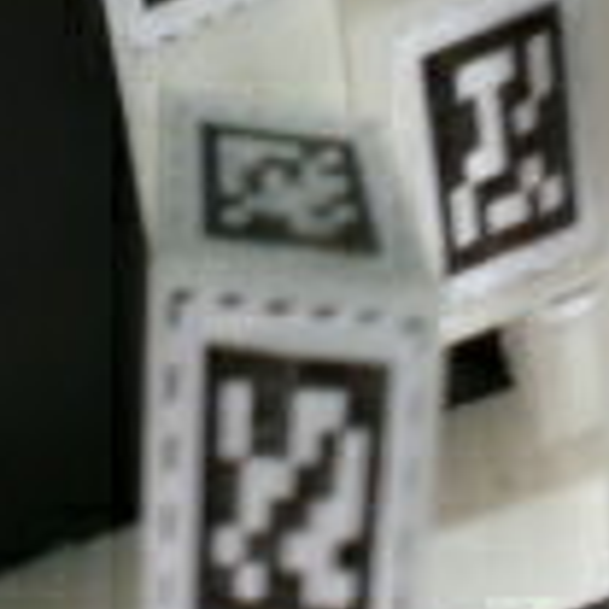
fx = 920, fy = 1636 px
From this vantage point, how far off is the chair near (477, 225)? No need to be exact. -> 14 cm
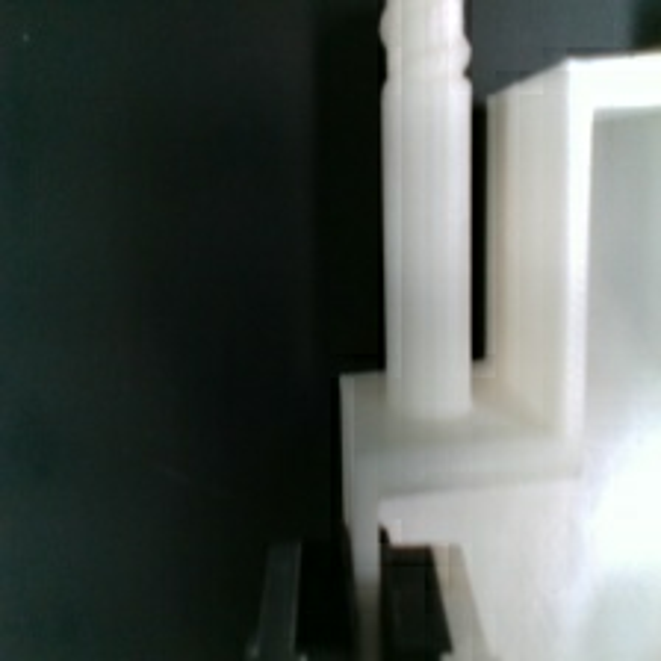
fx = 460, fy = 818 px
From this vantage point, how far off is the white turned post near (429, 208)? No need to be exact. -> 7 cm
